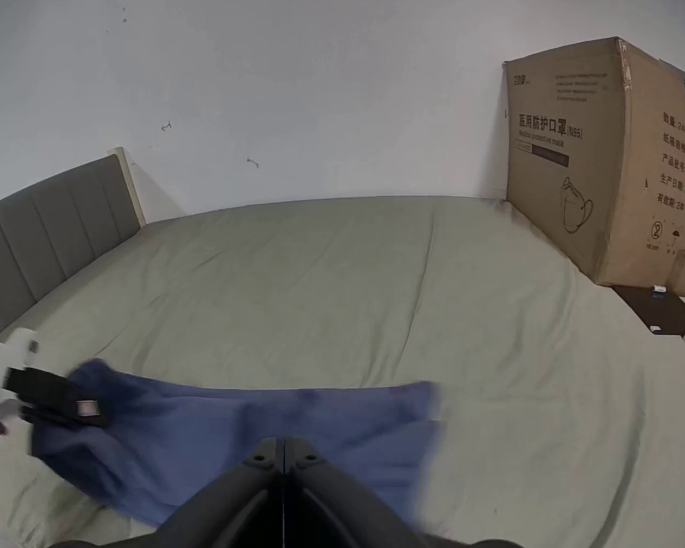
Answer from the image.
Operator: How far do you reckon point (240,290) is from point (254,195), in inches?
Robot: 27.5 inches
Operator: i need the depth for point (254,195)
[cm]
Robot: 114.0 centimeters
